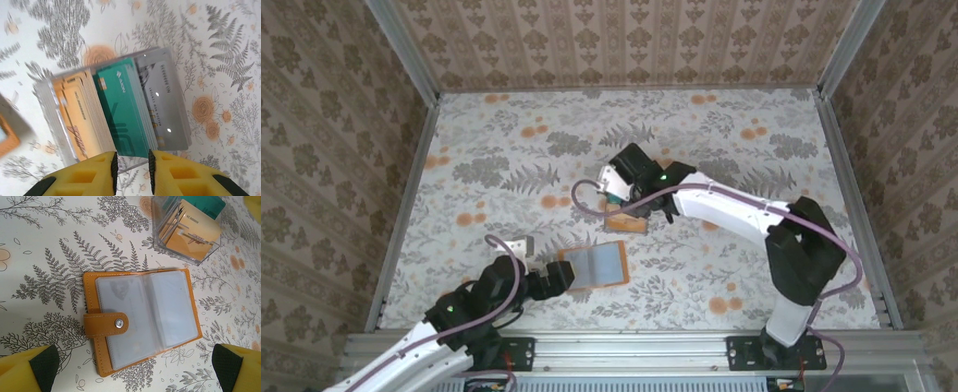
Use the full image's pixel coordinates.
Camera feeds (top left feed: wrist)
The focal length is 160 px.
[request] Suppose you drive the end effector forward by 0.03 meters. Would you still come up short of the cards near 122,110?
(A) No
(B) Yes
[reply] B
